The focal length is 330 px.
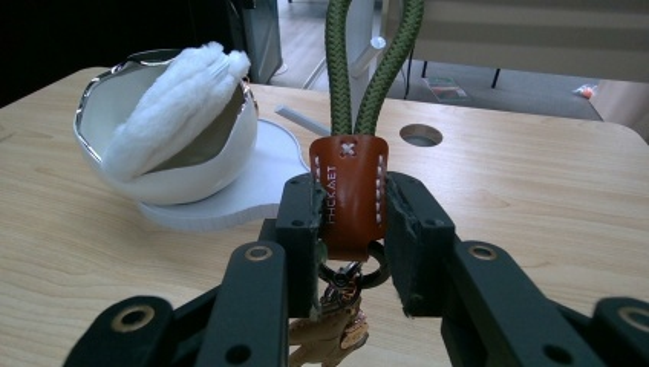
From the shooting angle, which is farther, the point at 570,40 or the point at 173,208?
the point at 570,40

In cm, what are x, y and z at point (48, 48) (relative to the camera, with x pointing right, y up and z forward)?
(-82.7, 40.6, 99.2)

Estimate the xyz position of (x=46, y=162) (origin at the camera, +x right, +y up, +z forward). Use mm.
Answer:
(-298, 22, 355)

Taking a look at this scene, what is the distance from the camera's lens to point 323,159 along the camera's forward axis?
9.4 centimetres

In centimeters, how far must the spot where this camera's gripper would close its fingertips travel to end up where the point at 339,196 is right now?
2.1

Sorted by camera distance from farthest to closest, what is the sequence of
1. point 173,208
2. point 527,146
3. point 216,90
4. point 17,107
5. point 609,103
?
point 609,103, point 17,107, point 527,146, point 173,208, point 216,90

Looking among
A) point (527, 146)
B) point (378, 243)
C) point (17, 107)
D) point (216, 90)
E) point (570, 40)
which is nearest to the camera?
point (378, 243)

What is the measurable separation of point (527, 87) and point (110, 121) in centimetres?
223.3

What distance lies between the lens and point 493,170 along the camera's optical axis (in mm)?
341

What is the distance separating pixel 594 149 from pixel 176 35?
1.53 metres

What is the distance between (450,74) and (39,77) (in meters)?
2.03

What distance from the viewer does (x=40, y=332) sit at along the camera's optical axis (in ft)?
0.71

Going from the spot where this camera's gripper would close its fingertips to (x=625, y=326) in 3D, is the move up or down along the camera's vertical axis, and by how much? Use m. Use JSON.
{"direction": "down", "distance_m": 0.017}

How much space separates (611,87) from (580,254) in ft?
6.45

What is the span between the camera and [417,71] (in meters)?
2.13

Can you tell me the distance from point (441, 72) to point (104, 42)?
5.926 ft

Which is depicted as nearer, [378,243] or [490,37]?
[378,243]

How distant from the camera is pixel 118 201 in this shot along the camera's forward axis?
31.0 cm

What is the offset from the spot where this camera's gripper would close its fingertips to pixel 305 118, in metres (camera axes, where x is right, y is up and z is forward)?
(-0.021, 0.050, 0.114)

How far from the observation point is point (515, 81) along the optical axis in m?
2.01

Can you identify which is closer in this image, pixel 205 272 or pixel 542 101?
pixel 205 272

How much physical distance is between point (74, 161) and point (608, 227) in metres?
0.52

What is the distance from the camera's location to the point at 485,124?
41.1 cm

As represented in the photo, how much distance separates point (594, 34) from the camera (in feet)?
3.97

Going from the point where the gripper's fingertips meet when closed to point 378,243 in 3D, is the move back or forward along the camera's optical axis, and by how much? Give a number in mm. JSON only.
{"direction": "back", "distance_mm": 18}

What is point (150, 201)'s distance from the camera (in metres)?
0.25

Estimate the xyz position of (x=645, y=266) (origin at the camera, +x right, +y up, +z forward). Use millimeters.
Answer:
(245, -64, 253)
